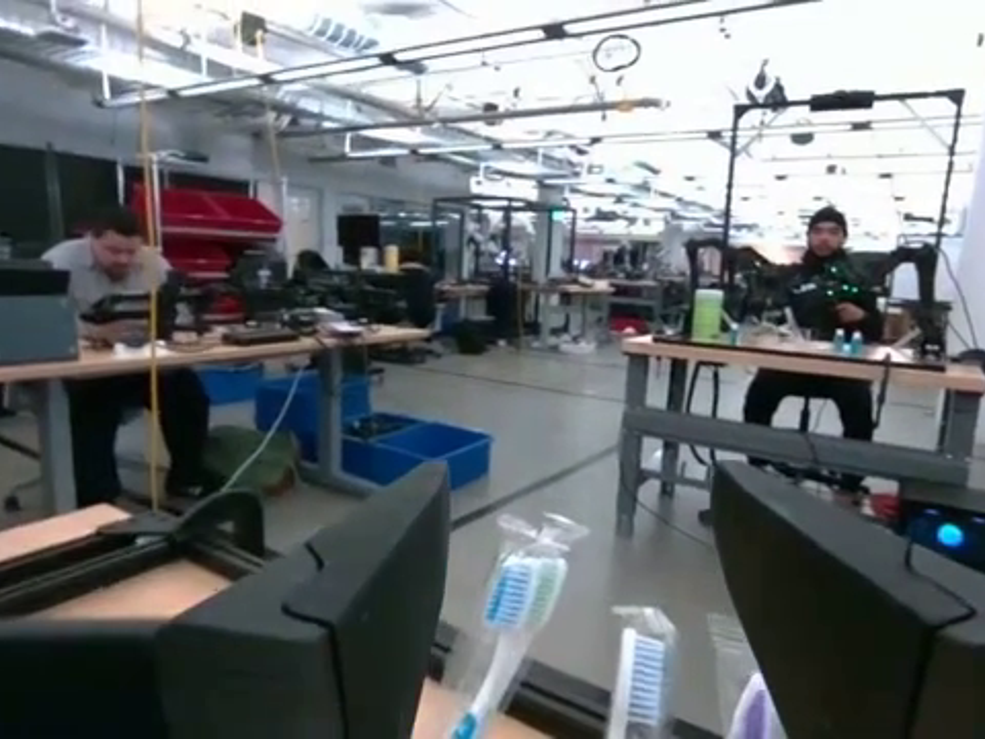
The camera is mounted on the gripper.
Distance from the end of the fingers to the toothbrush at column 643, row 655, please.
6.2 inches
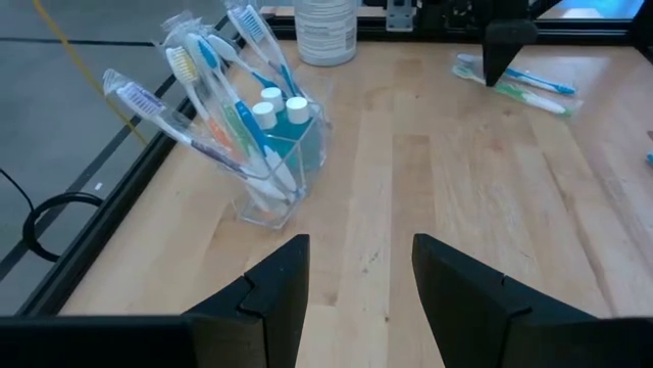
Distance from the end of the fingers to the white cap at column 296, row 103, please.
10.3 inches
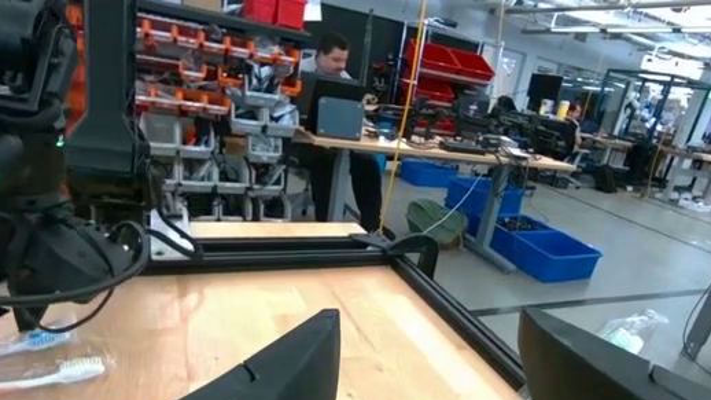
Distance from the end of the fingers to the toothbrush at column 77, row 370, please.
15.0 inches
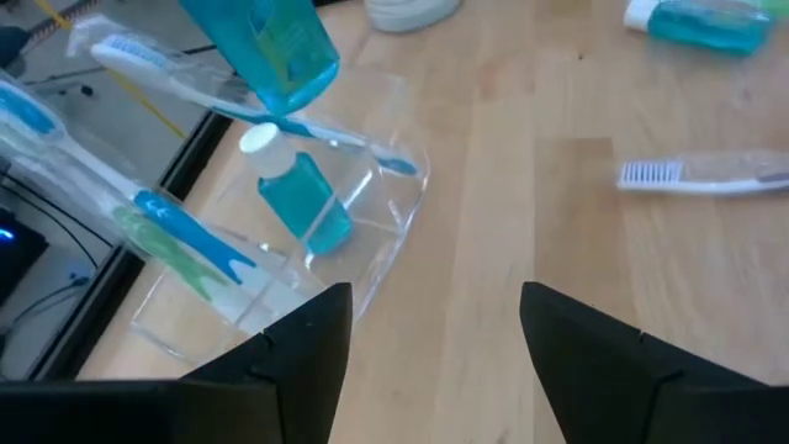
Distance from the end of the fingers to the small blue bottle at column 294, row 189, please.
5.4 inches
